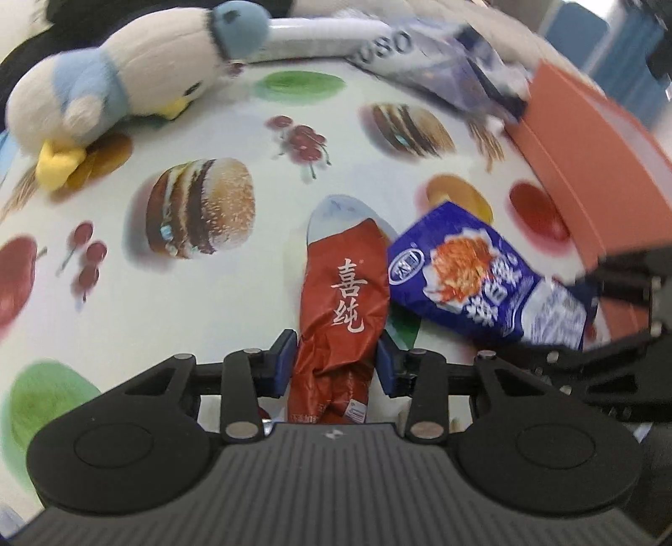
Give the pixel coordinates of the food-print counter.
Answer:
(176, 303)

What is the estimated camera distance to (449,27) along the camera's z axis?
10.90 inches

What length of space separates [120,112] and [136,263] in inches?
5.79

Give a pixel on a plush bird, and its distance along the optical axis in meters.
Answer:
[125, 90], 0.188 meters

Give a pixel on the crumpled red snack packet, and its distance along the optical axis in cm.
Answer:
(342, 311), 14.5 cm

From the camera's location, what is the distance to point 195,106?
269 mm

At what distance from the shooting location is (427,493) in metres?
0.04

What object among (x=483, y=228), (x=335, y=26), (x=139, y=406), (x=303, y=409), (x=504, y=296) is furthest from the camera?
(x=335, y=26)

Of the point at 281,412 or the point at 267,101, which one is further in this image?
the point at 267,101

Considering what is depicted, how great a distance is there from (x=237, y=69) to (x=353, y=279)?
1.060ft

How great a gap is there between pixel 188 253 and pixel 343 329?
118 mm

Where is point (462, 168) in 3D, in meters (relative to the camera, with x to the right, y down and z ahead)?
(0.124, -0.095, 0.283)

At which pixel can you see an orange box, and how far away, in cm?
(588, 167), 23.2 cm

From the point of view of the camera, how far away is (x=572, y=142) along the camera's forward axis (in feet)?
0.81

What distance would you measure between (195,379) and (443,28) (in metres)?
0.41

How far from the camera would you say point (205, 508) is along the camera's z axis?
0.04 metres

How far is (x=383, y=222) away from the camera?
0.23m

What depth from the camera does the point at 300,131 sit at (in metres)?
0.27

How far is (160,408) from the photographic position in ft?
0.20

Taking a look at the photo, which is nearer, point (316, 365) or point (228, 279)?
point (316, 365)

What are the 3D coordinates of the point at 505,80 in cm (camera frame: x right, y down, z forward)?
(21.2, -22.9, 30.0)
